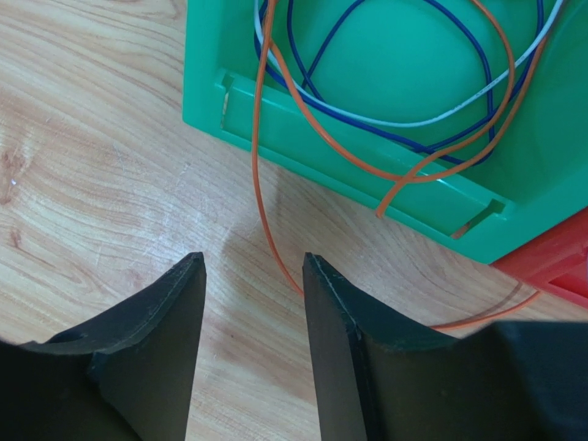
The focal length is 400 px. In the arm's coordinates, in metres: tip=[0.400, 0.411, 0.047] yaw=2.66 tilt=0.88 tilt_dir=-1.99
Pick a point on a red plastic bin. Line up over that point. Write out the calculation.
Red plastic bin: pixel (546, 264)
Where the gripper would land: (257, 257)
Error right in the image ≈ 0.095 m
Error up in the image ≈ 0.002 m
Image right, in the arm's axes = (cos(yaw), sin(yaw)) = (cos(2.66), sin(2.66)) = (-0.886, 0.463)
Image up, in the arm's axes = (-sin(yaw), cos(yaw)) = (-0.463, -0.886)
Move = error right * image right + error up * image up = 0.095 * (-0.886, 0.463) + 0.002 * (-0.463, -0.886) = (-0.085, 0.042) m
Goal = tip + move = (0.400, 0.411) + (-0.085, 0.042) = (0.315, 0.453) m
Distance to move = sqrt((-0.085)^2 + 0.042^2) = 0.095 m
Lined up already (within 0.02 m)? 0.095 >= 0.02, so no
